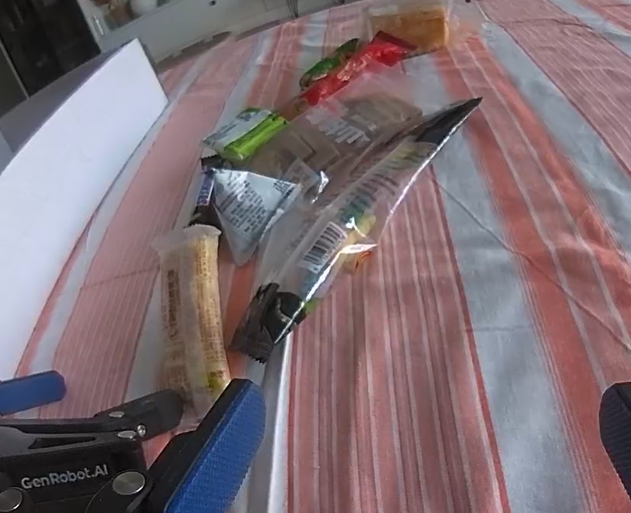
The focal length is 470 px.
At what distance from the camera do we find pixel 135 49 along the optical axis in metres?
0.512

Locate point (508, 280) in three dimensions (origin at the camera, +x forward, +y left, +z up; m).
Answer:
(0.204, -0.088, -0.011)

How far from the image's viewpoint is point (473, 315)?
0.199 metres

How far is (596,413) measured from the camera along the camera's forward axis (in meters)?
0.146

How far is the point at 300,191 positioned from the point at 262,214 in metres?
0.033

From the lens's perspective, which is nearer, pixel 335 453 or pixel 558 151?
pixel 335 453

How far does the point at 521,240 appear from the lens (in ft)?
0.715

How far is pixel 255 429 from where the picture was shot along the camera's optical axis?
113 millimetres

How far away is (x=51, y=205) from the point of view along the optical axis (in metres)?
0.374

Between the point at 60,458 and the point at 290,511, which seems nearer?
the point at 60,458

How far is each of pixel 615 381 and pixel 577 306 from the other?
4.0 centimetres

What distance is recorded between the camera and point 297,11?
2.631m

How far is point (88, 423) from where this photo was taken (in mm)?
170

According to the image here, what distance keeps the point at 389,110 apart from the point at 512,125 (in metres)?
0.085

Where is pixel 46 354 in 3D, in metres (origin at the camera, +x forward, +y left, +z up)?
(0.306, 0.205, -0.069)

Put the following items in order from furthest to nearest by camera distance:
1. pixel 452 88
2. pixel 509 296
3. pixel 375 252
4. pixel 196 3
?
pixel 196 3 > pixel 452 88 > pixel 375 252 > pixel 509 296

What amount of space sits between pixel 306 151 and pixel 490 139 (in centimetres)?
12.3

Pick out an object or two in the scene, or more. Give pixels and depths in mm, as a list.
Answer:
- cream bar (193, 317): 238 mm
